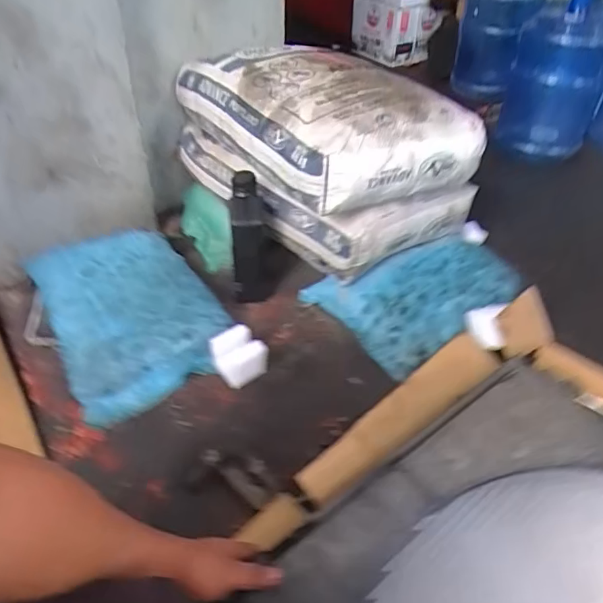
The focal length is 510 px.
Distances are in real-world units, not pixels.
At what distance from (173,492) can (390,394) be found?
33.5cm

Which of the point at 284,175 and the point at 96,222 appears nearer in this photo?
the point at 284,175

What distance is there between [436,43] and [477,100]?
49.9 centimetres

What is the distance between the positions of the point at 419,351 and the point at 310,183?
12.77 inches

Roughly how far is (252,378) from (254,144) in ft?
1.286

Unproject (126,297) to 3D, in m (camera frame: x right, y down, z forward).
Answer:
(-0.306, -0.008, 0.893)

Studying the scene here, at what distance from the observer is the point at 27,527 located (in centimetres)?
37.9

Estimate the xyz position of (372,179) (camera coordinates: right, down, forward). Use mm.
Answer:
(110, -189, 791)

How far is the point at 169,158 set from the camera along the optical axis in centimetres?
110.5

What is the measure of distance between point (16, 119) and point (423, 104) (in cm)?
67.5

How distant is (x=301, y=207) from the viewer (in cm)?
88.5

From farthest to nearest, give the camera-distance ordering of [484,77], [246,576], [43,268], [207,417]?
[484,77]
[43,268]
[207,417]
[246,576]

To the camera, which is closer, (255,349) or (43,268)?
(255,349)

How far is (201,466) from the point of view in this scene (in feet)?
2.328

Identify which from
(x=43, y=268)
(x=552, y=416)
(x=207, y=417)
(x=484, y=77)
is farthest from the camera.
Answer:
(x=484, y=77)

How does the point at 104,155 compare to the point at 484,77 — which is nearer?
the point at 104,155

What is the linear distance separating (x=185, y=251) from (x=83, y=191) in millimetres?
228

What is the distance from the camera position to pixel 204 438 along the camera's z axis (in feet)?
2.470

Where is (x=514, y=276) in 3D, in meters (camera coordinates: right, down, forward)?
(0.417, -0.048, 1.001)

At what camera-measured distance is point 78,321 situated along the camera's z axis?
87.3cm

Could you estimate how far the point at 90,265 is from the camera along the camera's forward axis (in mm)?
935

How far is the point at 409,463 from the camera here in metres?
0.635

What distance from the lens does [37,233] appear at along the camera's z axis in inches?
37.90
